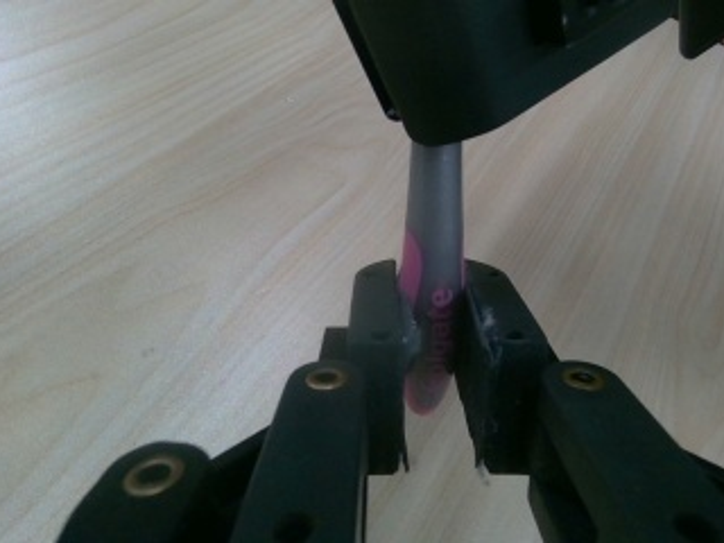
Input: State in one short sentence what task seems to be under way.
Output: A gripper is grasping a slim handled item.
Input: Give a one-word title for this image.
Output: Grasp
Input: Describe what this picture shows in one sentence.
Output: A black robotic gripper holds a grey and pink handle with pink lettering above a light wood-grain surface.
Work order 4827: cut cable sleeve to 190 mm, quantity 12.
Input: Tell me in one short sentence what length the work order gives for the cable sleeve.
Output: The work order gives a length of 190 mm.
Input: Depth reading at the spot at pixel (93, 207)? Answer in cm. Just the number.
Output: 17.4
